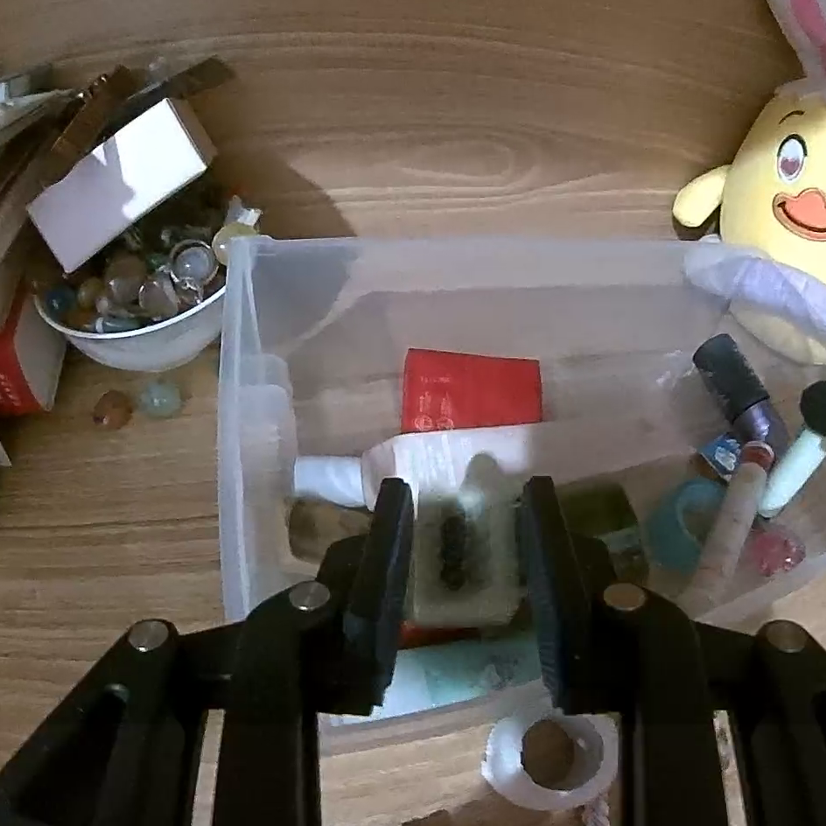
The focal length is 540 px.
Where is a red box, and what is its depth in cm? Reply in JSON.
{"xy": [471, 389], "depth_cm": 21.0}
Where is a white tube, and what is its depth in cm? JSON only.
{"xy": [435, 463], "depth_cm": 18.8}
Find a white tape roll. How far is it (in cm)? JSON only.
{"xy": [549, 756], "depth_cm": 14.3}
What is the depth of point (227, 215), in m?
0.215
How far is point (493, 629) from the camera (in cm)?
15.7
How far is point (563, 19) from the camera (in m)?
0.243
